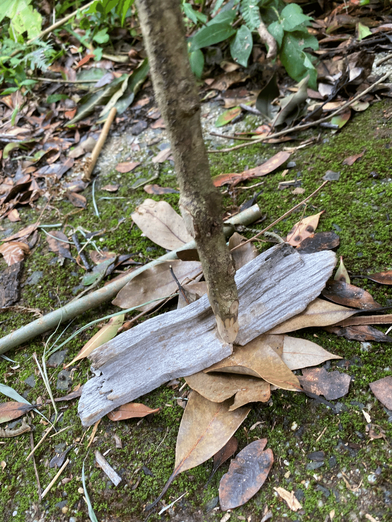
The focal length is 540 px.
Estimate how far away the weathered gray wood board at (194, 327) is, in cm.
55.7
